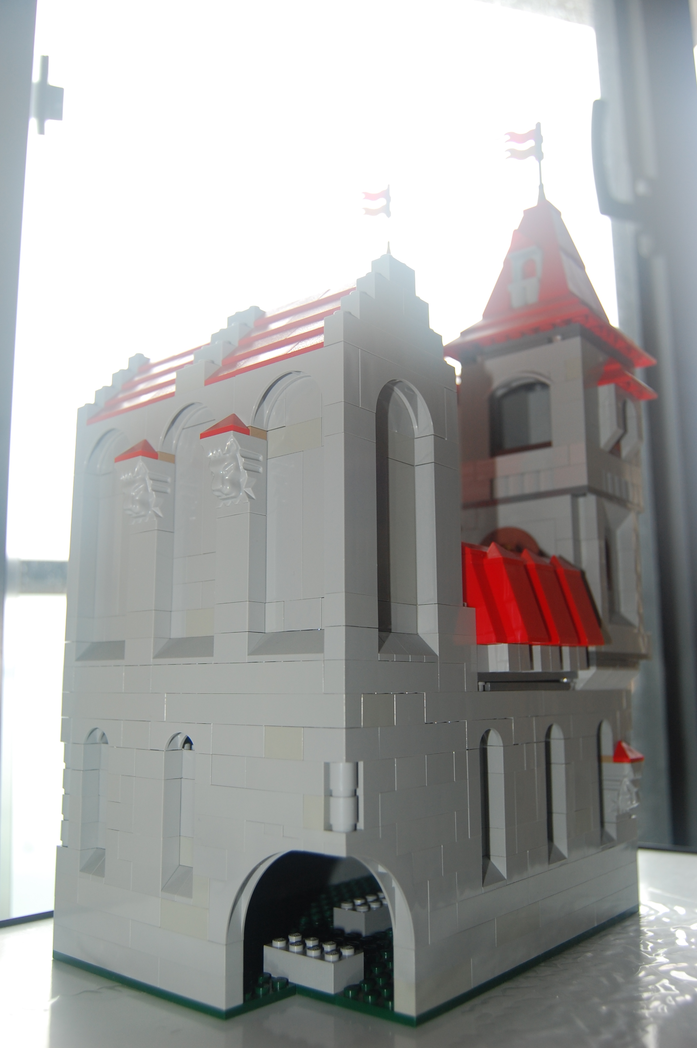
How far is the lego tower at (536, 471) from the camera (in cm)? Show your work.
Endpoints: (549, 200), (549, 668)
True size ≈ 22.9 cm
Size in the image = 668 - 200 = 468 px
Focal length ≈ 870 px
Depth = focal length × true size / size in the image = 870 × 22.9 / 468 = 42.6 cm
